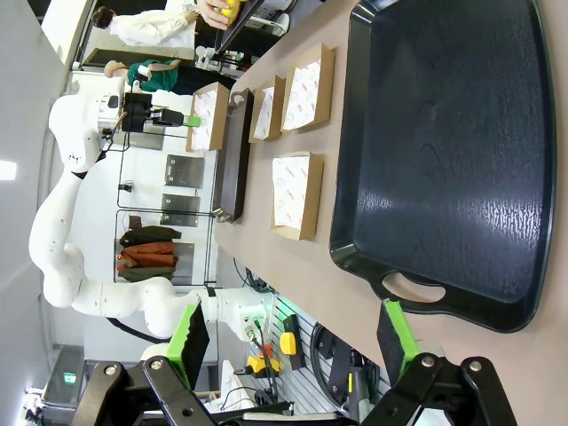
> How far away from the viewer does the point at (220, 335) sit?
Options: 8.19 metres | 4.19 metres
4.19 metres
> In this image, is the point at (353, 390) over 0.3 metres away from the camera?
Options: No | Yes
Yes
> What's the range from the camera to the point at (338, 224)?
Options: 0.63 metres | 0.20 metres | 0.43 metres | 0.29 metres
0.43 metres
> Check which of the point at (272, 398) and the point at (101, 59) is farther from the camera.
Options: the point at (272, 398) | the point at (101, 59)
the point at (101, 59)
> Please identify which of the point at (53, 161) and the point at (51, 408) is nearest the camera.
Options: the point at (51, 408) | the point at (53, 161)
the point at (51, 408)
